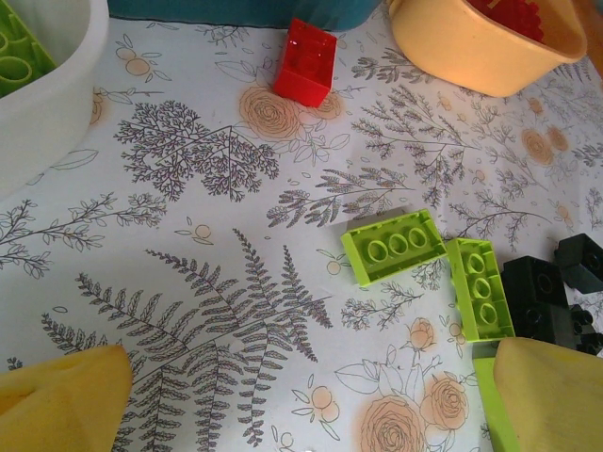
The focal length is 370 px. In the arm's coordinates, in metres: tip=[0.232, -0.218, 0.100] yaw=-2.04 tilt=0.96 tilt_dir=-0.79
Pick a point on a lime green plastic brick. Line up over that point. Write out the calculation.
Lime green plastic brick: pixel (383, 249)
Going straight down, the gripper lands at: (233, 378)
Error right in the picture ≈ 0.078 m
Error up in the picture ≈ 0.069 m
Picture right, in the arm's axes = (cos(yaw), sin(yaw)) = (cos(-2.04), sin(-2.04)) = (-0.452, -0.892)
Picture up, in the arm's axes = (-sin(yaw), cos(yaw)) = (0.892, -0.452)
Move = error right · picture right + error up · picture up = 0.078 · (-0.452, -0.892) + 0.069 · (0.892, -0.452) = (0.026, -0.101) m
New position = tip + move = (0.232, -0.218) + (0.026, -0.101) = (0.258, -0.319) m
Length of the move = √(0.026² + (-0.101)²) = 0.104 m
Lined up already (within 0.02 m)? 0.104 ≥ 0.02, so no
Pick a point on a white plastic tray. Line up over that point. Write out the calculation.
White plastic tray: pixel (44, 117)
Going straight down, the gripper lands at: (233, 378)
Error right in the picture ≈ -0.083 m
Error up in the picture ≈ 0.077 m
Picture right, in the arm's axes = (cos(yaw), sin(yaw)) = (cos(-2.04), sin(-2.04)) = (-0.452, -0.892)
Picture up, in the arm's axes = (-sin(yaw), cos(yaw)) = (0.892, -0.452)
Move = error right · picture right + error up · picture up = -0.083 · (-0.452, -0.892) + 0.077 · (0.892, -0.452) = (0.106, 0.039) m
New position = tip + move = (0.232, -0.218) + (0.106, 0.039) = (0.338, -0.179) m
Length of the move = √(0.106² + 0.039²) = 0.113 m
Lined up already (within 0.02 m)? 0.113 ≥ 0.02, so no
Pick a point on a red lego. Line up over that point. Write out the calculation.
Red lego: pixel (304, 74)
Going straight down, the gripper lands at: (233, 378)
Error right in the picture ≈ 0.023 m
Error up in the picture ≈ 0.166 m
Picture right, in the arm's axes = (cos(yaw), sin(yaw)) = (cos(-2.04), sin(-2.04)) = (-0.452, -0.892)
Picture up, in the arm's axes = (-sin(yaw), cos(yaw)) = (0.892, -0.452)
Move = error right · picture right + error up · picture up = 0.023 · (-0.452, -0.892) + 0.166 · (0.892, -0.452) = (0.138, -0.096) m
New position = tip + move = (0.232, -0.218) + (0.138, -0.096) = (0.370, -0.314) m
Length of the move = √(0.138² + (-0.096)²) = 0.168 m
Lined up already (within 0.02 m)? 0.168 ≥ 0.02, so no
